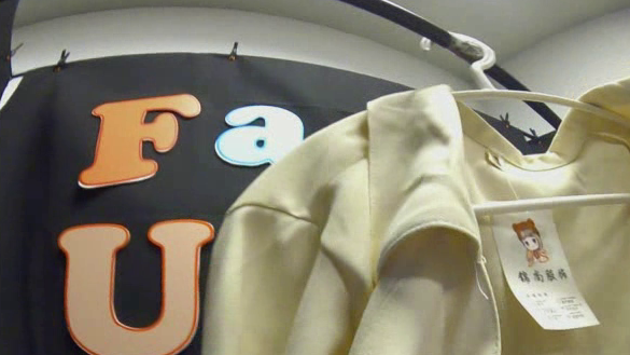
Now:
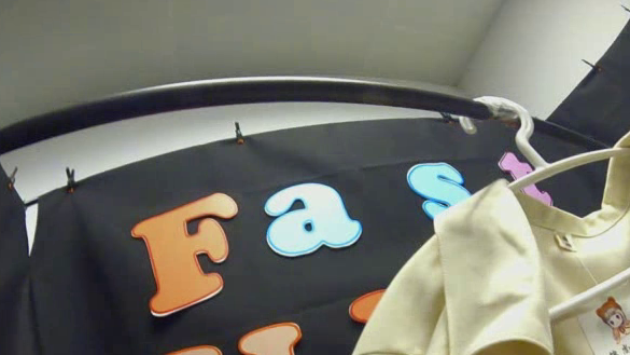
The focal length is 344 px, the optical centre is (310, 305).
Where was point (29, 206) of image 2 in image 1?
[15, 78]
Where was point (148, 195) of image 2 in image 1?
[122, 83]
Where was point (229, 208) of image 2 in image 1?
[192, 109]
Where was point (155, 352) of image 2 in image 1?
[68, 222]
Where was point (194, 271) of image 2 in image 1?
[134, 154]
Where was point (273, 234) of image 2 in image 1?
[223, 141]
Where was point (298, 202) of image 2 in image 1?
[260, 120]
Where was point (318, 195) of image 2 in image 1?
[281, 119]
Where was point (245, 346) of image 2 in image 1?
[154, 234]
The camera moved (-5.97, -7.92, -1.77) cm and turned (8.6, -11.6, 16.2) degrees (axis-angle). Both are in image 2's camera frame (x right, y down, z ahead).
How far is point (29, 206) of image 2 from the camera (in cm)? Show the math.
In image 1: (15, 78)
Lens distortion: too large to triangulate
Depth ~ 79.1 cm
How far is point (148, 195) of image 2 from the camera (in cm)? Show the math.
In image 1: (122, 83)
Lens distortion: too large to triangulate
Depth ~ 86.9 cm
